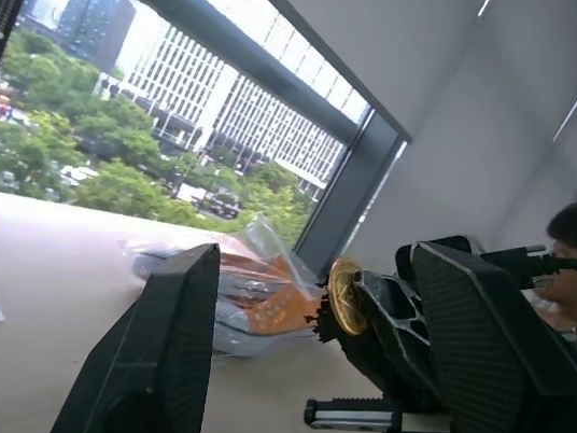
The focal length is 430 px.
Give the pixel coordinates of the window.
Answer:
(149, 92)

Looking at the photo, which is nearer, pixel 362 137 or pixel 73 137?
pixel 73 137

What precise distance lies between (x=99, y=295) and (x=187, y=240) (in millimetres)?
284

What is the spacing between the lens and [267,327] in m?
0.48

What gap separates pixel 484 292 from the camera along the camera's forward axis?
0.234ft

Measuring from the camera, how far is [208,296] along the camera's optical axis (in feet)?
0.28

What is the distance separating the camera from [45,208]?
0.61 meters

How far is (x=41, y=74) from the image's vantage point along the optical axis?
860mm

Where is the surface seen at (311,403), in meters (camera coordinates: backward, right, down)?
(-0.158, 0.009, 0.071)

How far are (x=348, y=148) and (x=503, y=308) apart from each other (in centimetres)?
138.0

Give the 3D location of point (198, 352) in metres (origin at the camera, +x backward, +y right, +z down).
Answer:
(-0.077, -0.016, 0.025)

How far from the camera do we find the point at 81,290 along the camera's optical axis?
1.472 ft

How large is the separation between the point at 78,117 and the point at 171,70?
0.785ft

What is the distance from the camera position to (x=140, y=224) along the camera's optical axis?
2.521 feet

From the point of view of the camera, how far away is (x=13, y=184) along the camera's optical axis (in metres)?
0.89

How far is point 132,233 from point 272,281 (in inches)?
12.24
